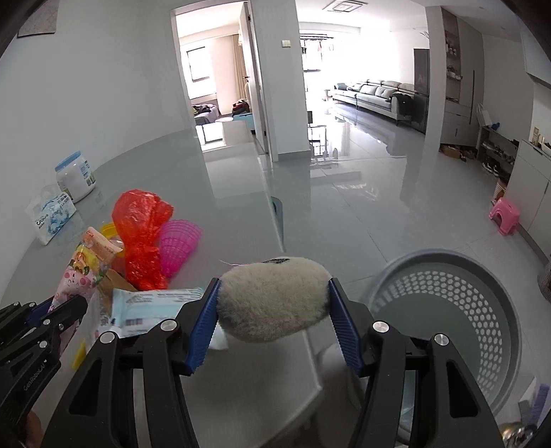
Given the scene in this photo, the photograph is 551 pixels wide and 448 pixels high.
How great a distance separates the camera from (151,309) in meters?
0.162

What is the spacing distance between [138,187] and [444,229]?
1.817m

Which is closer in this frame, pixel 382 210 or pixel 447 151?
pixel 382 210

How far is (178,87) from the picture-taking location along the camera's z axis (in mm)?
1722

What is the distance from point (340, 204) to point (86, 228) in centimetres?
159.6

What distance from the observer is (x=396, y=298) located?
29.3 centimetres

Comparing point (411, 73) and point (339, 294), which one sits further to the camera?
point (411, 73)

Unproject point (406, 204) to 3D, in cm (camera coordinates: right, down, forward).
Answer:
(108.5, -17.5, 157.3)

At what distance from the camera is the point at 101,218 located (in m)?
0.399

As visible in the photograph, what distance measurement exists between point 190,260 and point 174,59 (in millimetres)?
2271

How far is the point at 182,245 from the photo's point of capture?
0.813ft

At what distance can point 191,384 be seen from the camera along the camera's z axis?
0.471 feet

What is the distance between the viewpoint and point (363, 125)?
3.459 metres

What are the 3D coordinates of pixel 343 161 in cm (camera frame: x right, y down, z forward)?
(74.8, -70.1, 227.8)

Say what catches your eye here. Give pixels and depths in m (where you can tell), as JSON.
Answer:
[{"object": "snack wrapper", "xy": [77, 274]}, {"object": "fuzzy beige ball", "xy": [273, 297], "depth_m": 0.100}, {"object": "packet", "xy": [153, 304], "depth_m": 0.168}, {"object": "bin", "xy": [450, 311], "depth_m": 0.258}]

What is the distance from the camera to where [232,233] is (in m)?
0.301

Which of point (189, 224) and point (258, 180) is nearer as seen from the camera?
point (189, 224)

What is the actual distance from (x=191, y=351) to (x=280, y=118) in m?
2.358
